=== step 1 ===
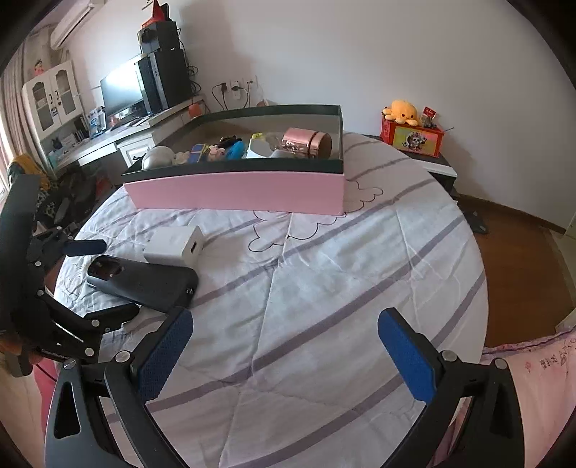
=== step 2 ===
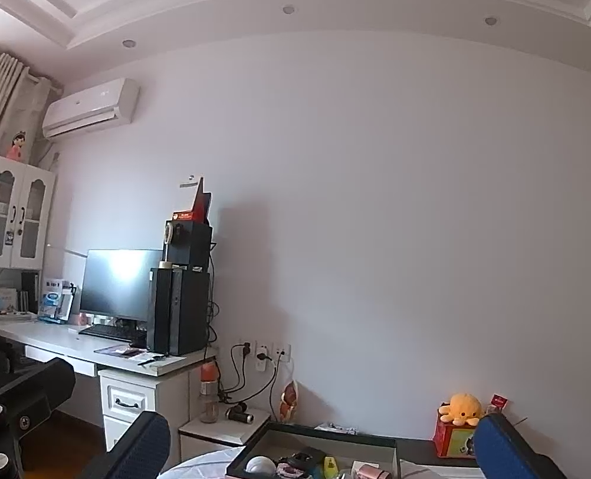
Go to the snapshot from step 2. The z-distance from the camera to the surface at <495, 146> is 160.6 cm.
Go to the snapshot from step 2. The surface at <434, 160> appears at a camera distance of 165.7 cm.
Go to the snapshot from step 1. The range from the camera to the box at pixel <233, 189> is 21.3 cm.
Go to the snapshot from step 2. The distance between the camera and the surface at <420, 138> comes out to 169.1 cm.
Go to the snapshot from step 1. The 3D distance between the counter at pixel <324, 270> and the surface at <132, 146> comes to 119.5 cm.
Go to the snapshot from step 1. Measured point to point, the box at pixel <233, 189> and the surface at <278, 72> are 118.1 cm apart.
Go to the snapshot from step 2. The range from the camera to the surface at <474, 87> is 168.2 cm.
